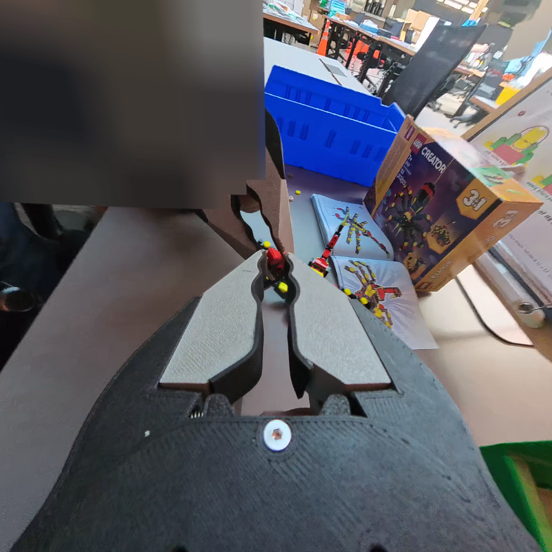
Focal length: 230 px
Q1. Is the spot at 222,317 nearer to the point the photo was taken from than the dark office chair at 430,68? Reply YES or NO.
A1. YES

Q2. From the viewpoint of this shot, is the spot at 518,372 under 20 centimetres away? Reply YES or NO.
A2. NO

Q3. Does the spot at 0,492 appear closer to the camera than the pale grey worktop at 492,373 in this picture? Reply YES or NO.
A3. YES

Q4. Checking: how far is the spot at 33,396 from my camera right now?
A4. Approximately 15.9 centimetres

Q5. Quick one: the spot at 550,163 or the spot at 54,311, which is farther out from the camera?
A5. The spot at 550,163

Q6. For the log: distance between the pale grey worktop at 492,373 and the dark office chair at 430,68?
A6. Approximately 160.8 centimetres

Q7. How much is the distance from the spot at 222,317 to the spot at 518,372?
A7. Approximately 36.1 centimetres

